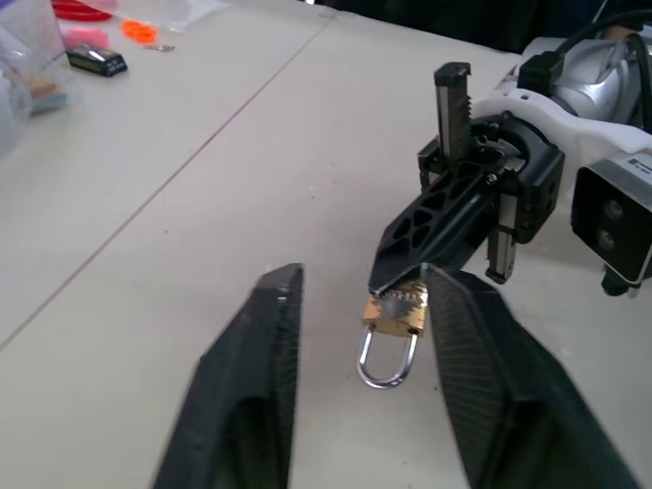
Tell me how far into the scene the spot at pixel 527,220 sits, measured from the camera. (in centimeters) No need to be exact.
It's 16cm away.

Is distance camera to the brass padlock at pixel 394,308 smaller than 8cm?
no

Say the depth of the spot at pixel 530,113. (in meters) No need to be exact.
0.17m.

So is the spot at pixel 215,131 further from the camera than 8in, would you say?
yes

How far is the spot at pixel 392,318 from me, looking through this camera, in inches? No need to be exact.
Maybe 5in.

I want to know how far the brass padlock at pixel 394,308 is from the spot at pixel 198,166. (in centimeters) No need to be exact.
Roughly 22cm in a straight line.

